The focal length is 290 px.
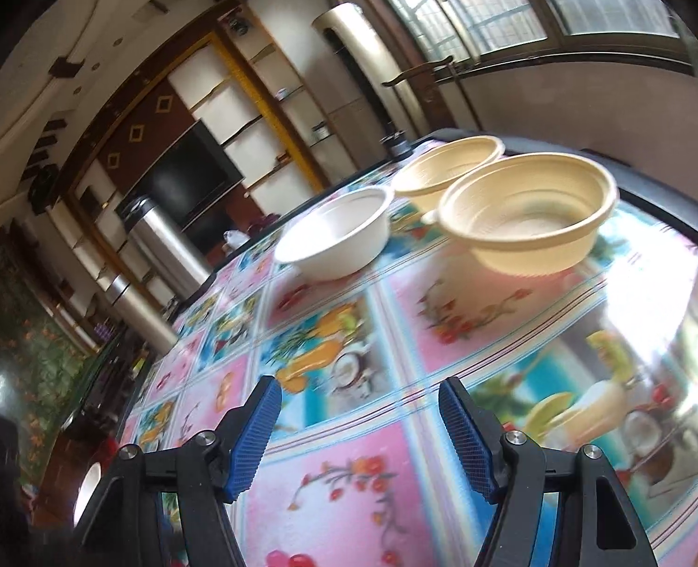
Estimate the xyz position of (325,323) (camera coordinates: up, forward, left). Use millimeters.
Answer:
(-38, 270, 23)

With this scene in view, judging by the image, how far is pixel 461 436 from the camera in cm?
7.9

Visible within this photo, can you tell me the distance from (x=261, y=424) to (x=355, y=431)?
0.092m

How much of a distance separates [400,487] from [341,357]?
4.65 inches

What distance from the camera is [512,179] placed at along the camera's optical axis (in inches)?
8.80

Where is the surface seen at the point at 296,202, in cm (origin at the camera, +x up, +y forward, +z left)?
(72.8, 250.3, 47.2)

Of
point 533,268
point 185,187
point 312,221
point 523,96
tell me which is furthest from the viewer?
point 185,187

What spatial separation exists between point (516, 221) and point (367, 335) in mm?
169

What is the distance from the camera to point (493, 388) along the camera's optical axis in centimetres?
13.7

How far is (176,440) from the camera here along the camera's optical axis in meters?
0.253

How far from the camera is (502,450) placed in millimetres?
62

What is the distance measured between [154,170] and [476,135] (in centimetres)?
258.8

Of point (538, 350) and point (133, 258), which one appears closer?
point (538, 350)

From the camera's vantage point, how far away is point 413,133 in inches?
71.33

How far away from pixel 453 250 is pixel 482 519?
21.7cm

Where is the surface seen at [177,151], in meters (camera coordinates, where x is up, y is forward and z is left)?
(1.153, 1.960, 1.465)

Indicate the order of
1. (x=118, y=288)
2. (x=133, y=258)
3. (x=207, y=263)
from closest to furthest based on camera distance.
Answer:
(x=118, y=288)
(x=207, y=263)
(x=133, y=258)

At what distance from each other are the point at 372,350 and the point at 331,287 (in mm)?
120

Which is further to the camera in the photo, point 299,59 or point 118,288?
point 299,59

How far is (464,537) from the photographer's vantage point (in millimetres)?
83

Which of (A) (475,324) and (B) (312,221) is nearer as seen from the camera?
(A) (475,324)

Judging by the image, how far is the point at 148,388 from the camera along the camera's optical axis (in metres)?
0.419

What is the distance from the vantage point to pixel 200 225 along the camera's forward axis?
2429 millimetres
